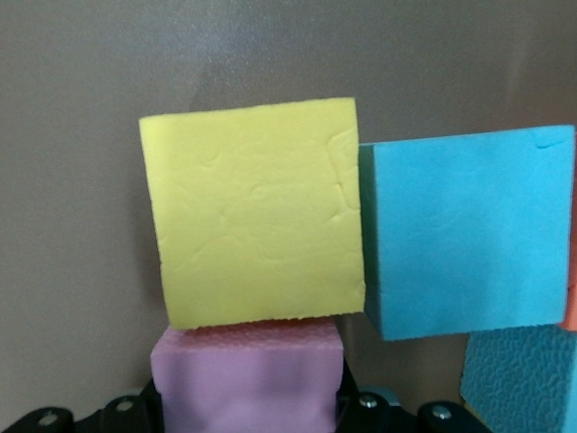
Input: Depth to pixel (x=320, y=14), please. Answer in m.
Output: Approximately 0.159 metres
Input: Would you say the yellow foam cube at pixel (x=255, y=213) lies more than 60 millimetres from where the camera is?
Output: Yes
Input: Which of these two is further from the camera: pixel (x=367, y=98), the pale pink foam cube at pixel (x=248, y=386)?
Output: Pixel (x=367, y=98)
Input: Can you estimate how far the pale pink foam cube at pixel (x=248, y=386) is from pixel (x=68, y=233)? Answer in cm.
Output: Approximately 10.8 centimetres
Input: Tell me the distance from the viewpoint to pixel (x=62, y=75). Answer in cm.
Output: Approximately 15.6 centimetres
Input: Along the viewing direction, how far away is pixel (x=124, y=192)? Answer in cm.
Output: Approximately 16.6 centimetres
